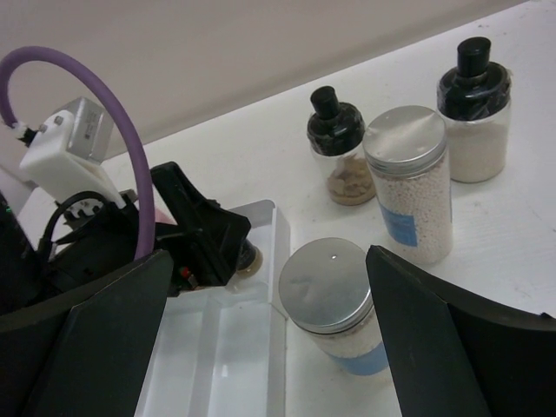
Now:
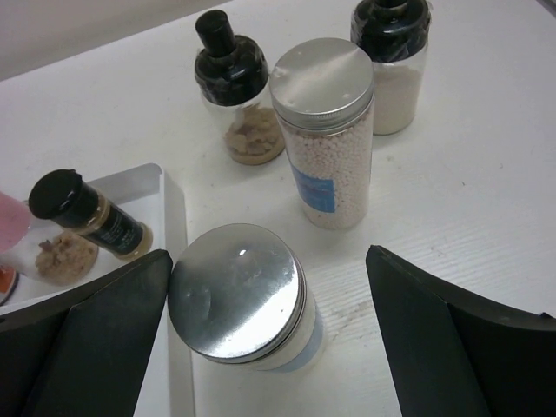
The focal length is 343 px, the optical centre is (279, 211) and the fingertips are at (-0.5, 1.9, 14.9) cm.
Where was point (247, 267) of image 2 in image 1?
[336, 268]
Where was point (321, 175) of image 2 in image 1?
[403, 212]
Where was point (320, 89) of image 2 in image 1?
[401, 144]
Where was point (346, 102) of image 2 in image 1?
[421, 153]
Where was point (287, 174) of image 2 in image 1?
[378, 213]
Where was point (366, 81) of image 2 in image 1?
[438, 137]
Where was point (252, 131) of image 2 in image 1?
[350, 177]
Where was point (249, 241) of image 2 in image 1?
[339, 250]
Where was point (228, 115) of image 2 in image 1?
[331, 163]
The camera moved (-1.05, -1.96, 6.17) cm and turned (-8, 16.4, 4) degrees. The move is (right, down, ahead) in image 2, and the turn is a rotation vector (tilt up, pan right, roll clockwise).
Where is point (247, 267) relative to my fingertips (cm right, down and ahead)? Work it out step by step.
Same point in image 1: (336, 268)
Lens distortion: small
Without the rotation = (336, 268) rotated by (8, -16.4, -4) degrees = (239, 218)
Shift in y = 218 - 267 = -49 px
Pixels from centre = 218 - 211 = 7 px
Depth = (focal length * move down - pixels from centre * move ahead) / shift = (343 * (-1.96) - 7 * 6.17) / (-49) = (-672.28 - 43.19) / (-49) = -715.47 / (-49) = 14.6 cm
Right of the camera = (x - centre x) * depth / focal length = (247 - 279) * 14.6 / 343 = -1.4 cm
Down from the camera = (y - centre y) * depth / focal length = (267 - 211) * 14.6 / 343 = 2.4 cm
Offset = (right, down, depth) - fingertips = (-1.4, 2.4, 14.6) - (-0.5, 1.9, 14.9) = (-0.9, 0.5, -0.3) cm
Between the fingers? yes
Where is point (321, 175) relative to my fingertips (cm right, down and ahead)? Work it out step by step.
Same point in image 1: (403, 212)
Lens distortion: small
Without the rotation = (403, 212) rotated by (8, -16.4, -4) degrees = (299, 160)
Shift in x = 299 - 321 = -22 px
Pixels from centre = 299 - 279 = 20 px
Depth = (focal length * move right - pixels from centre * move ahead) / shift = (343 * (-1.05) - 20 * 6.17) / (-22) = (-360.15 - 123.4) / (-22) = -483.55 / (-22) = 22.0 cm
Right of the camera = (x - centre x) * depth / focal length = (321 - 279) * 22.0 / 343 = 2.7 cm
Down from the camera = (y - centre y) * depth / focal length = (175 - 211) * 22.0 / 343 = -2.3 cm
Offset = (right, down, depth) - fingertips = (2.7, -2.3, 22.0) - (-0.5, 1.9, 14.9) = (3.2, -4.2, 7.1) cm
Between the fingers? no
